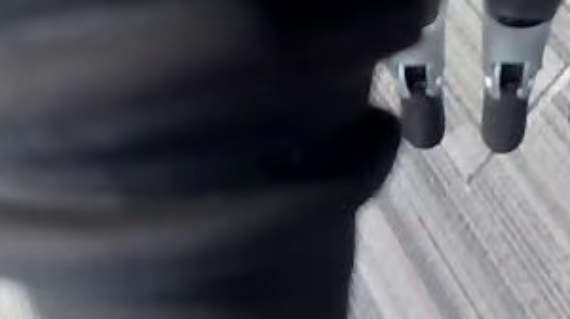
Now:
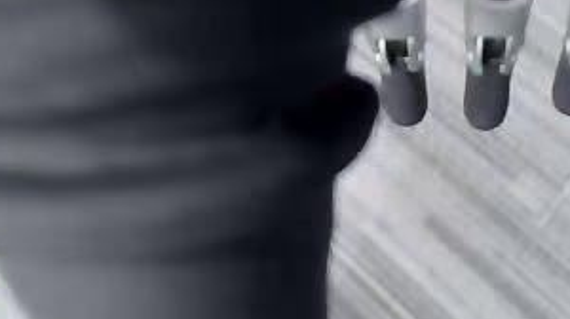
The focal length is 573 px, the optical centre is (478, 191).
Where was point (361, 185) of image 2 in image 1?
hidden
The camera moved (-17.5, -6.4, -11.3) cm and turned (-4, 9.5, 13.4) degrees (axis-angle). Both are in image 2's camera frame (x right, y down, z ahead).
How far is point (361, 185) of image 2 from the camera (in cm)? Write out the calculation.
In image 1: hidden, so can't triangulate
Estimated depth ≈ 74.6 cm
